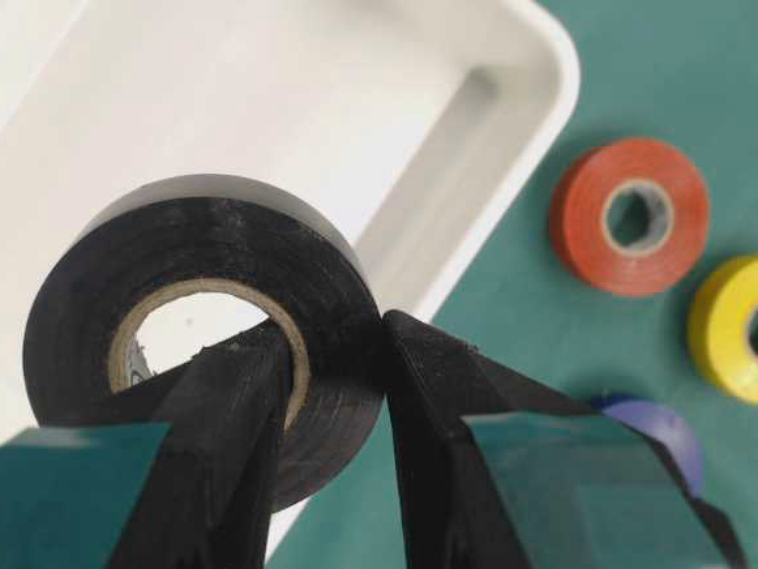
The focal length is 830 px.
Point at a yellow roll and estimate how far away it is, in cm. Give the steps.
Location: (724, 307)
Endpoints: (723, 264), (723, 390)
Size in pixels = 390 - 264 = 126 px
True size ~ 6.4 cm
Distance = focal length * true size / size in pixels = 830 * 6.4 / 126 = 42.2 cm
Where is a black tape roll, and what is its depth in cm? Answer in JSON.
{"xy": [185, 235], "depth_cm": 12.8}
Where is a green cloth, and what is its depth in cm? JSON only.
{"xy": [669, 68], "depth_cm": 40.8}
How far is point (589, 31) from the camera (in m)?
0.399
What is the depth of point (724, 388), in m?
0.416
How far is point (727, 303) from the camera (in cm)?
40.8
